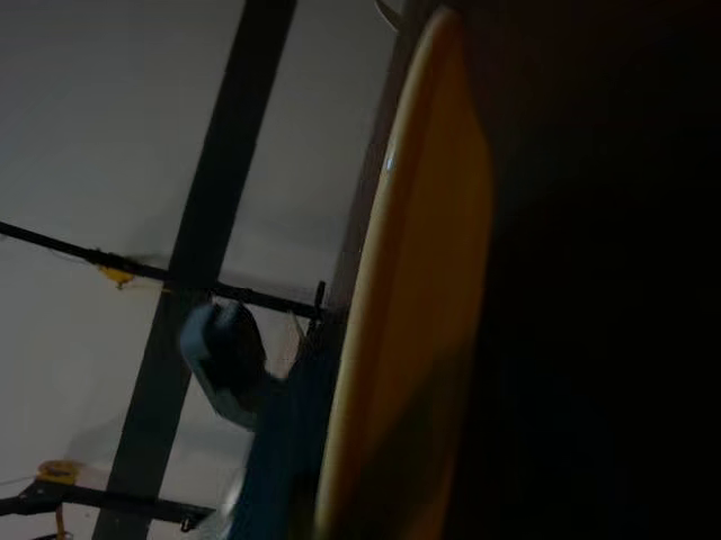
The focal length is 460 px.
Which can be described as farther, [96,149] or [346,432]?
[96,149]

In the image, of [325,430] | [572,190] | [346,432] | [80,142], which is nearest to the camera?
[346,432]

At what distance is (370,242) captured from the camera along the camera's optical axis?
0.251 ft

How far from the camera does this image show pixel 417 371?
0.248ft

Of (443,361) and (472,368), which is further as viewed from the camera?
(472,368)

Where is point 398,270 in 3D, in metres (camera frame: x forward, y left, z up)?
(0.075, -0.006, -0.001)

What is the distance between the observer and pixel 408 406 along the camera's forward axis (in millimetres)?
76

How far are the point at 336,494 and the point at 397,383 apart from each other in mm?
19

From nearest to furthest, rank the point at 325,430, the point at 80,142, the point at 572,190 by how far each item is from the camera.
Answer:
the point at 325,430 → the point at 572,190 → the point at 80,142

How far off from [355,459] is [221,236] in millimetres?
1223

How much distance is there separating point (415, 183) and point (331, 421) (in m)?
0.041

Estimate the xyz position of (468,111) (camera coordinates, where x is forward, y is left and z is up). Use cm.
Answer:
(9.2, -2.2, 3.0)

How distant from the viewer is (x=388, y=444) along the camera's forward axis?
0.244 ft

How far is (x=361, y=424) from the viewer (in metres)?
0.068

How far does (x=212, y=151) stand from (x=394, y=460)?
1259 millimetres

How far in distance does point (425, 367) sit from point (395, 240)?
0.073 ft

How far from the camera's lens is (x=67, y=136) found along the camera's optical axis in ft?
4.036

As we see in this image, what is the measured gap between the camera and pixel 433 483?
8.8cm

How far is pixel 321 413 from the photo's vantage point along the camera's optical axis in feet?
0.357

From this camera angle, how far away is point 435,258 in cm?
8.3

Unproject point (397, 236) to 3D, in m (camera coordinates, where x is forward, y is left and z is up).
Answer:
(0.076, -0.006, 0.004)

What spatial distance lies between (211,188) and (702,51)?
3.945 feet
